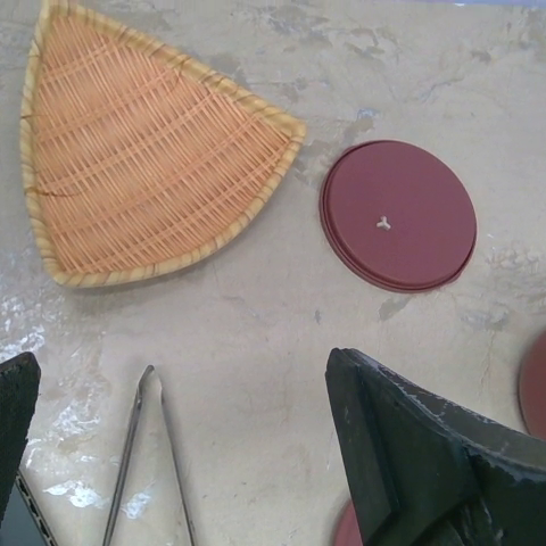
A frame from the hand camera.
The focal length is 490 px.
To grab the lid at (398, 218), should the operator jog the gripper to the right or left, as seen in the camera image?
A) left B) right
B
If the lid were shoved to the left across the picture, would it head toward the edge or the middle?
A) the middle B) the edge
A
